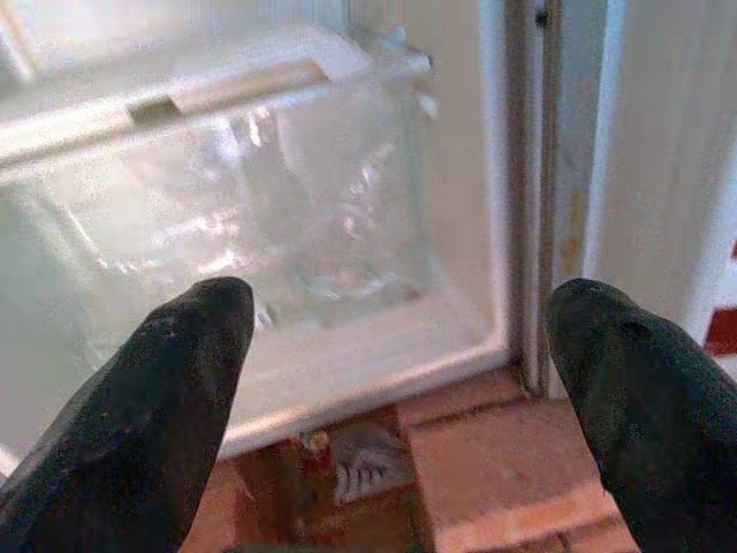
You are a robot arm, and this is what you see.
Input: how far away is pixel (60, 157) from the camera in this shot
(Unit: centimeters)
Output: 30.7 centimeters.
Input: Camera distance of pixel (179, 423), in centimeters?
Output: 6.5 centimeters.
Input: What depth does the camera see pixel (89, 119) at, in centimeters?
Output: 28.7 centimeters.
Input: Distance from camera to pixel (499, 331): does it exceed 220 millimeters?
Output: Yes.
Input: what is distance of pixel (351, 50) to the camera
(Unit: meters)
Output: 0.307 meters.
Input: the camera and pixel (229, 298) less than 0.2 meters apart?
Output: Yes.
